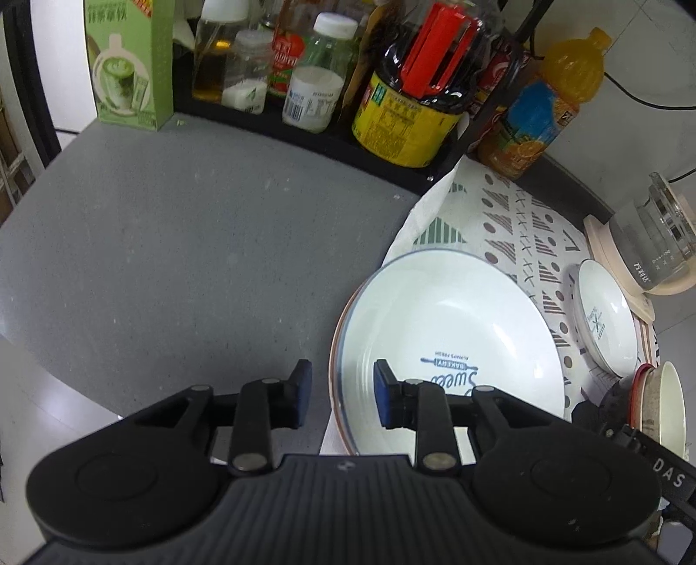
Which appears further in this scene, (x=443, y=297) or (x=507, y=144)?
(x=507, y=144)

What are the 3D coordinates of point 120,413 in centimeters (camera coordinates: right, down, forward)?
(-14.8, 8.2, 16.5)

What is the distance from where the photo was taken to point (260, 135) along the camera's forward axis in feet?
1.013

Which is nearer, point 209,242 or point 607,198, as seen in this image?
point 209,242

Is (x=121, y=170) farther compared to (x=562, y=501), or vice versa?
(x=121, y=170)

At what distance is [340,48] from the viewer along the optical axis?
243 mm

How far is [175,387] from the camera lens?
18.6cm

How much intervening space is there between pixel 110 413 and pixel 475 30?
0.402 m

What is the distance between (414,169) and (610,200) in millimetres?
472

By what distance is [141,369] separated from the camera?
0.183 metres

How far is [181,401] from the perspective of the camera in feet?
0.277

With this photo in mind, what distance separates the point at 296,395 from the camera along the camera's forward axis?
0.103m

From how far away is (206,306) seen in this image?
21.7 centimetres

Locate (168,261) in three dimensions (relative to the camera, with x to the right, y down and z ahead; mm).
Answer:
(-134, -22, 222)

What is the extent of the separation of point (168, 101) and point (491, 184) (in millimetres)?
409

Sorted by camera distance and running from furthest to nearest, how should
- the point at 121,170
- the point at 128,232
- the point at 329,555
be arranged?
1. the point at 121,170
2. the point at 128,232
3. the point at 329,555

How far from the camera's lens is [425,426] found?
7.6 centimetres

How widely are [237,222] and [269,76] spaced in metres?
0.165

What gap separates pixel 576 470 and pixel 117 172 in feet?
1.182

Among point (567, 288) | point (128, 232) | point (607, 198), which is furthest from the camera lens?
point (607, 198)

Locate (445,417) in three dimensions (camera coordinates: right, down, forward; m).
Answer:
(0.027, 0.034, 0.079)

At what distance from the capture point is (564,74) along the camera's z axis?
0.256 metres

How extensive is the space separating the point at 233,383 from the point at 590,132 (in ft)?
1.960
